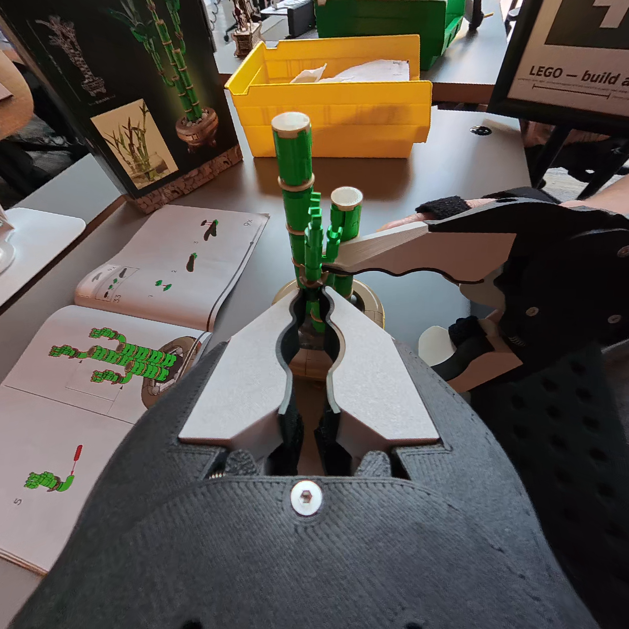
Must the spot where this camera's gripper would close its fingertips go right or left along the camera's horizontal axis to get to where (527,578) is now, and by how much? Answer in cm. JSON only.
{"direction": "right", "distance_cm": 3.4}

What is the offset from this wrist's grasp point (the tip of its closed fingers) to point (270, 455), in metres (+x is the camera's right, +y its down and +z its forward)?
(-0.034, 0.125, 0.055)

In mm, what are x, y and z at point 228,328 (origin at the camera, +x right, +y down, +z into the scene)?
(-90, 14, 275)

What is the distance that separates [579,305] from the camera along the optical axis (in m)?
0.137

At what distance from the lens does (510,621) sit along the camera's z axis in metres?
0.037

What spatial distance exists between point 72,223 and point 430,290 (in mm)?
498

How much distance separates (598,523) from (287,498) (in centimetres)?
22.9

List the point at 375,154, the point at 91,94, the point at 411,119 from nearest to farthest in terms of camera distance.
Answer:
the point at 91,94 → the point at 411,119 → the point at 375,154

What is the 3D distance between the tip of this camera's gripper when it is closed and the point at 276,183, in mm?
330

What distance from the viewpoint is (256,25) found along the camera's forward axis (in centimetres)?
71.8

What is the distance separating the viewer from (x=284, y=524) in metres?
0.047

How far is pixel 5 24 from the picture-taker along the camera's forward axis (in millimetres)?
229

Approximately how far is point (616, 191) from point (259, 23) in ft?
3.141

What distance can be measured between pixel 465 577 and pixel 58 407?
32.4 centimetres

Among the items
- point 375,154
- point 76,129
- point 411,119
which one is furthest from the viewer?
point 375,154

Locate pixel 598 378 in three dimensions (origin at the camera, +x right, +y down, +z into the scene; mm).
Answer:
(223, 50, 207)

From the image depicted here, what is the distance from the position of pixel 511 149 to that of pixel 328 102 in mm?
307

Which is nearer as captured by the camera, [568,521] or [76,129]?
[568,521]

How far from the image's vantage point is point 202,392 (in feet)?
0.250

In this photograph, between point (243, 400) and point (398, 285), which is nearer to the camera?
point (243, 400)

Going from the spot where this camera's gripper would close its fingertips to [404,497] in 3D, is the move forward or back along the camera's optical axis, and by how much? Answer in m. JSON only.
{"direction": "back", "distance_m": 0.103}

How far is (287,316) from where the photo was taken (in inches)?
4.30

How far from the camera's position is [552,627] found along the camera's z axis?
0.120 ft

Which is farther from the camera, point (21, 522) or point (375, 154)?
point (375, 154)

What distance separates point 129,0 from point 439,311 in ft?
1.472

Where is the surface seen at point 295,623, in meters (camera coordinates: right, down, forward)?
(-0.003, 0.044, 0.037)

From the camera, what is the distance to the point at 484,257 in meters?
0.132
